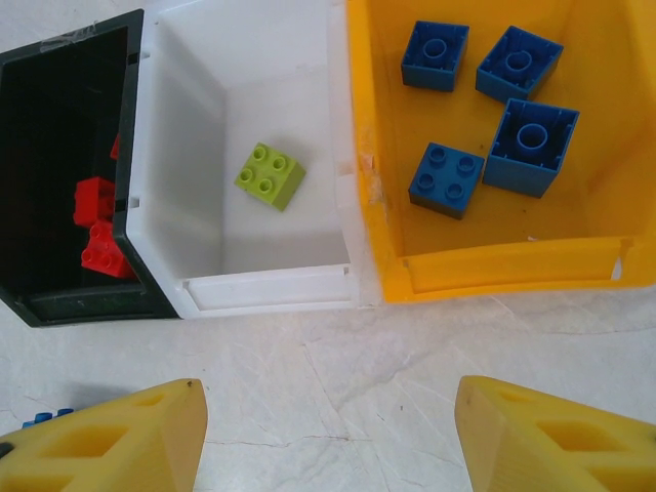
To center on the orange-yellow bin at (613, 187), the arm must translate right.
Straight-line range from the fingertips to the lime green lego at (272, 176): 7.1 in.
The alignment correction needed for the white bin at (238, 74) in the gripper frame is 2.5 in left and 2.2 in up.
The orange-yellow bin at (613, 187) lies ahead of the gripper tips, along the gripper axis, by 4.3 in.
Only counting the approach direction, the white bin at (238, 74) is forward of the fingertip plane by 9.5 in.
